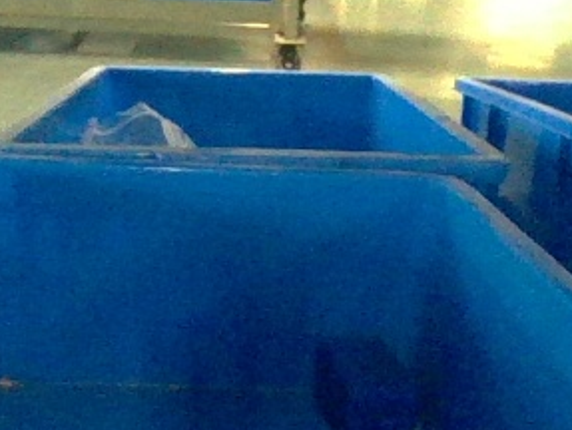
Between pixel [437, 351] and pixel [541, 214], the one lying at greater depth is pixel [541, 214].
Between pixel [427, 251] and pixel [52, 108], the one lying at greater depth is pixel [52, 108].
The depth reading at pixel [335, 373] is 494 mm.
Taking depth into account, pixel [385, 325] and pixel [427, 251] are 57 mm apart.
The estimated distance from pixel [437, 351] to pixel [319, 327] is 85 mm.
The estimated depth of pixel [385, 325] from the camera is 529 mm.
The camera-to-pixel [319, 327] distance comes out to 532 mm.
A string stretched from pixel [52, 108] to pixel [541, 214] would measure 439 mm.
